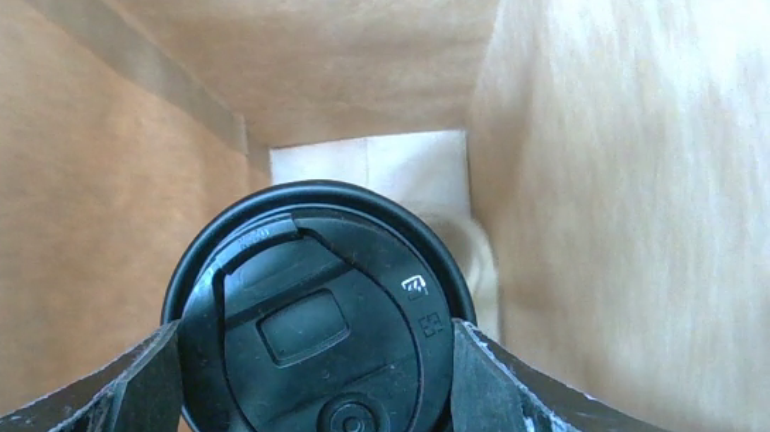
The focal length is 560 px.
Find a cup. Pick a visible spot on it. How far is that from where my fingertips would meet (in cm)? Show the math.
Where the fingertips would meet: at (319, 334), depth ≈ 14.9 cm
Cup: at (315, 326), depth ≈ 14.0 cm
Ahead = object depth - fingertip depth = 14.0 - 14.9 = -0.9 cm
Right of the fingertips ≈ -0.1 cm
Down from the fingertips ≈ -0.3 cm
Straight-line distance = √(ahead² + right² + down²) = √((-0.9)² + (-0.1)² + (-0.3)²) = 1.0 cm
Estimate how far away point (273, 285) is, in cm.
14.0
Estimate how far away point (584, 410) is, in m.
0.09
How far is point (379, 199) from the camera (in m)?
0.14
